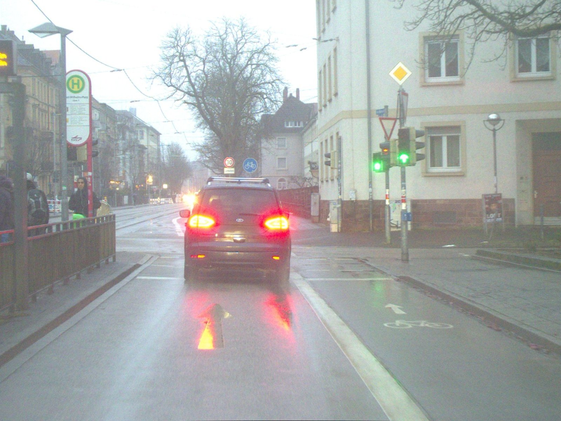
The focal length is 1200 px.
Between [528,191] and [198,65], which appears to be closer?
[528,191]

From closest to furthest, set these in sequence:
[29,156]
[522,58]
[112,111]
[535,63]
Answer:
[29,156]
[112,111]
[522,58]
[535,63]

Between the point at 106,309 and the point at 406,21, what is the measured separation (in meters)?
26.7

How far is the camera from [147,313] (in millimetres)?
15037

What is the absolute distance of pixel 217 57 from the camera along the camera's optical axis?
7808cm

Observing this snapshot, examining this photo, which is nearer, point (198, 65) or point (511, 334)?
point (511, 334)

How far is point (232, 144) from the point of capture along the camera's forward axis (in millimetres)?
68413

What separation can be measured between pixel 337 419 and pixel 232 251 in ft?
38.6

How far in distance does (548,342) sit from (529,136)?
2775cm

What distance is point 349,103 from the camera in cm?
4228

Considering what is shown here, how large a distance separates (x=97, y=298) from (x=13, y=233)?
5.56 ft

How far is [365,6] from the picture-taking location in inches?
1605

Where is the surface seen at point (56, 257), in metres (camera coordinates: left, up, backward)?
(3.00, -0.63, -16.12)

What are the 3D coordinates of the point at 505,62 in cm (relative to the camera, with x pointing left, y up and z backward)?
(-733, 479, -3918)

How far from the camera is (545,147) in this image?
1550 inches

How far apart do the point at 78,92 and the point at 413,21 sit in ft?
67.2

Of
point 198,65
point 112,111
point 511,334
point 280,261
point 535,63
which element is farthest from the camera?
point 198,65

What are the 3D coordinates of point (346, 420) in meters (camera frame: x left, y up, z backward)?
(-0.44, -1.37, -7.93)

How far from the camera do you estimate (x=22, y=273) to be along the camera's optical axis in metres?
13.7

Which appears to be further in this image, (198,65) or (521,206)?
(198,65)

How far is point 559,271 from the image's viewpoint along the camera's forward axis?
2088 centimetres

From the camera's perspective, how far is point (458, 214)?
39935 mm

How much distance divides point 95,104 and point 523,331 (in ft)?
36.1
